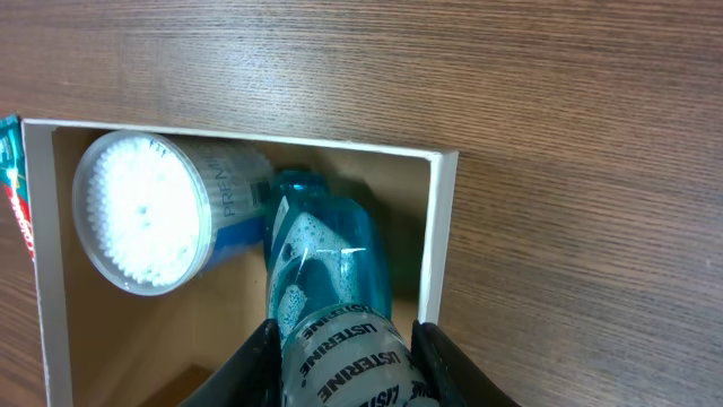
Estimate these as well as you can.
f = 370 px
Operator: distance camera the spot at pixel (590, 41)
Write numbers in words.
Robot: eighteen centimetres
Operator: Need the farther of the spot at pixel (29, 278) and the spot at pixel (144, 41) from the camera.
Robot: the spot at pixel (29, 278)
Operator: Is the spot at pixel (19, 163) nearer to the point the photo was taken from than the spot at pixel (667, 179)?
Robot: no
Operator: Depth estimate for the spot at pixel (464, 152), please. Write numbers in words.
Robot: twenty centimetres
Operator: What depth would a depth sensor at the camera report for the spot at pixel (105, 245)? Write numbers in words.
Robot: eighteen centimetres
